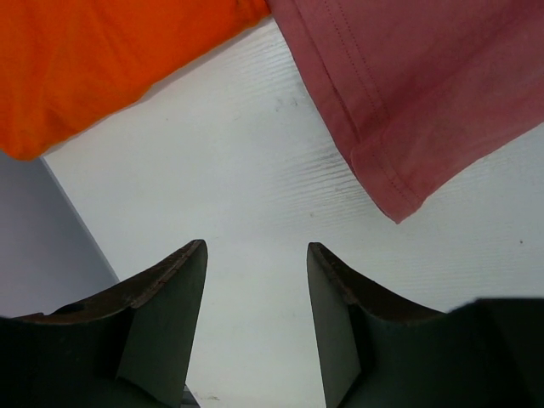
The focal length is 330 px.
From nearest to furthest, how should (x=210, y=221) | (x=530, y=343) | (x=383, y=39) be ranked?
(x=530, y=343), (x=383, y=39), (x=210, y=221)

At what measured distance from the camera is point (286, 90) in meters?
0.210

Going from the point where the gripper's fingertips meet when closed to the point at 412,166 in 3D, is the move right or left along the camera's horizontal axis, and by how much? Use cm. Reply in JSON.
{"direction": "right", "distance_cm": 8.4}

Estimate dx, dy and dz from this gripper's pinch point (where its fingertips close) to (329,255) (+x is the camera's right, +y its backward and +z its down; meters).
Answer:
(0.028, 0.028, 0.000)

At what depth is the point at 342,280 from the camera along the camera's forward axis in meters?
0.096

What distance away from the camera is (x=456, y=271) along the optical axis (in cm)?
23.0

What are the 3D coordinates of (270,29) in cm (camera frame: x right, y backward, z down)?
(0.1, -19.6, -10.7)

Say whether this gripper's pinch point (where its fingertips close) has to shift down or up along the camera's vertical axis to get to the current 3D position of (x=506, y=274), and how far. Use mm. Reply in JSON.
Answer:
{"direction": "down", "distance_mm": 27}

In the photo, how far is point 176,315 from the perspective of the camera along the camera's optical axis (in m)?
0.106

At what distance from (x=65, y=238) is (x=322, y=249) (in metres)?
0.326

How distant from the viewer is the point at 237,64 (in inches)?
8.32

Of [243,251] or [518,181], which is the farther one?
[243,251]

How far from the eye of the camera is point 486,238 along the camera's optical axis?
213 millimetres

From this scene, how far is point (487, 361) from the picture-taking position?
0.036 metres

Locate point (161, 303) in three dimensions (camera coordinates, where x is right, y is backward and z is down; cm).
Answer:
(-3.0, -9.1, 2.6)

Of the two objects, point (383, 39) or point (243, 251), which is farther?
point (243, 251)

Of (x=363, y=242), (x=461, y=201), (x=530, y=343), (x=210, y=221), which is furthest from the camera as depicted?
(x=210, y=221)

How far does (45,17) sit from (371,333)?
0.900 ft

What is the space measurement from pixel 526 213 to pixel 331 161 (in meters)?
0.122

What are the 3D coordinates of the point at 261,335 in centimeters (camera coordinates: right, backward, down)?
(-0.7, -32.2, 12.2)

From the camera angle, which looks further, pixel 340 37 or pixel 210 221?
pixel 210 221

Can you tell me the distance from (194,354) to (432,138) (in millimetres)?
330

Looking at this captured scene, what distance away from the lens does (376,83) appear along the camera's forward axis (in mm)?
188

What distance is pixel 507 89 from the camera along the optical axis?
0.509 feet

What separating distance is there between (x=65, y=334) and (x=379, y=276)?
235mm

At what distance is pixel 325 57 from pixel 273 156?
0.240 ft

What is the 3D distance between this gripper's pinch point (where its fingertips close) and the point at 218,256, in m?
0.150
